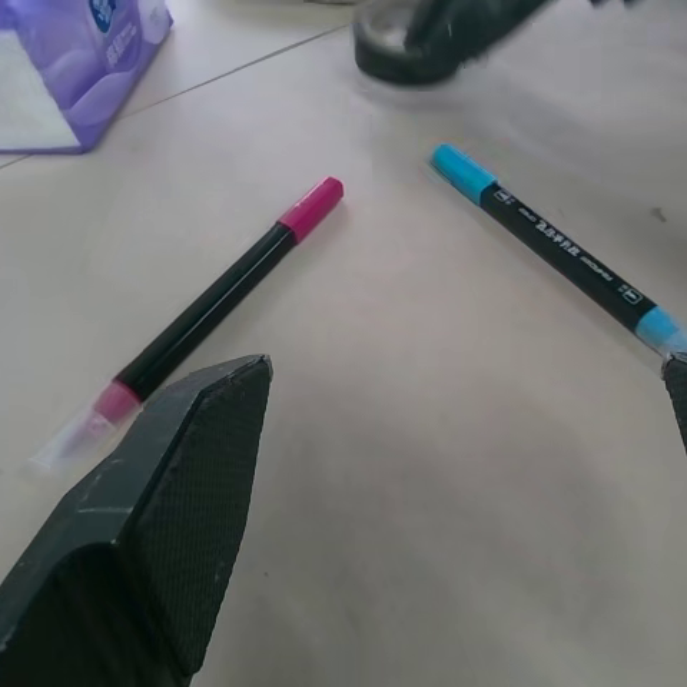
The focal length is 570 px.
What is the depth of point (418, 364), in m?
0.18
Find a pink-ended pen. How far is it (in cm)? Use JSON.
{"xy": [82, 437], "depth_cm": 16.7}
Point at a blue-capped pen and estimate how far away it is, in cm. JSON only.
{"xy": [620, 299], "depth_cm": 19.3}
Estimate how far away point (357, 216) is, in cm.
22.6
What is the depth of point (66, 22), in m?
0.22
